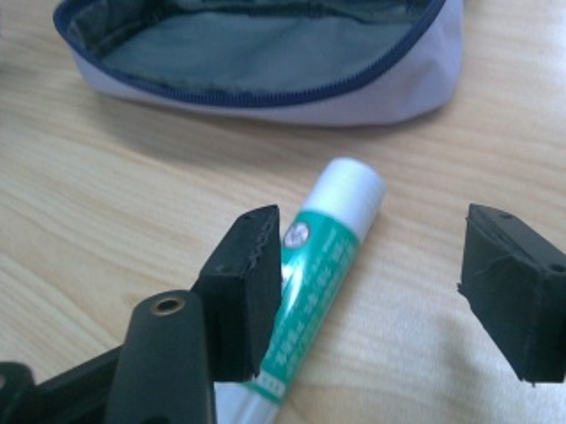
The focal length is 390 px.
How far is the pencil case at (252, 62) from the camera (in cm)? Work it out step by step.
Physical size: about 19.1 cm
Edges: (76, 62), (458, 62)
Size in the image = 458 - 76 = 382 px
Distance = focal length * physical size / size in the image = 390 * 19.1 / 382 = 19.5 cm
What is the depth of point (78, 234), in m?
0.172
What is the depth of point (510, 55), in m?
0.207
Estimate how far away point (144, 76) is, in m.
0.214
